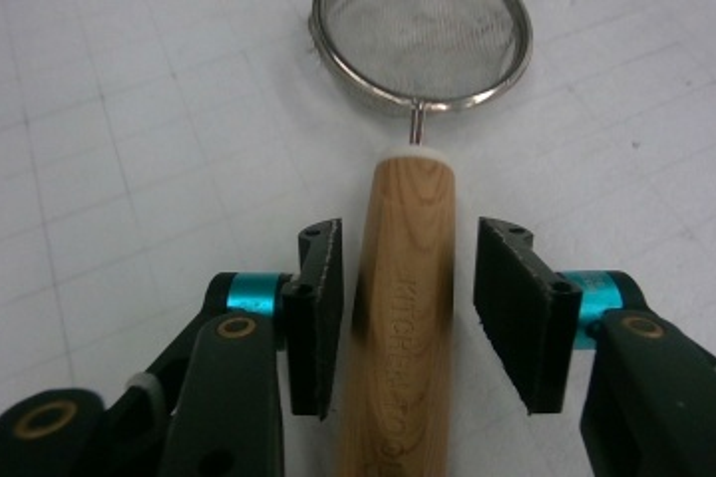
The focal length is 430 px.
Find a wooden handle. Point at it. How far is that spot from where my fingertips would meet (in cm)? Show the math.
Where the fingertips would meet: at (399, 263), depth ≈ 11.2 cm
Wooden handle: at (392, 442), depth ≈ 8.5 cm
Forward = object depth - fingertip depth = 8.5 - 11.2 = -2.7 cm
Right of the fingertips ≈ -0.3 cm
Down from the fingertips ≈ 3.4 cm
Total distance = √(forward² + right² + down²) = √((-2.7)² + (-0.3)² + 3.4²) = 4.4 cm
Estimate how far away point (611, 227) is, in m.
0.124
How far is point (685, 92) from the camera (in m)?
0.144
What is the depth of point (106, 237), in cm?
12.1
